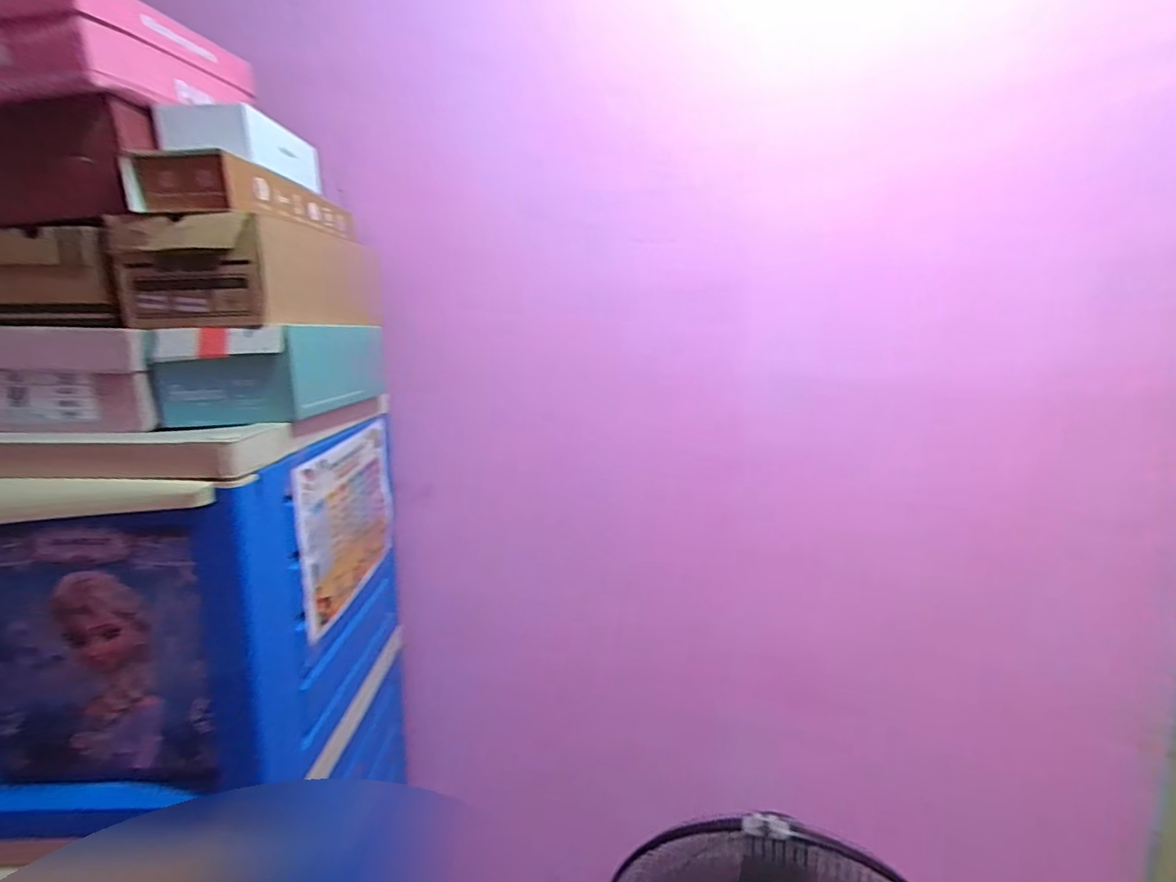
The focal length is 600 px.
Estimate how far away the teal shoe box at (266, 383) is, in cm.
76.5
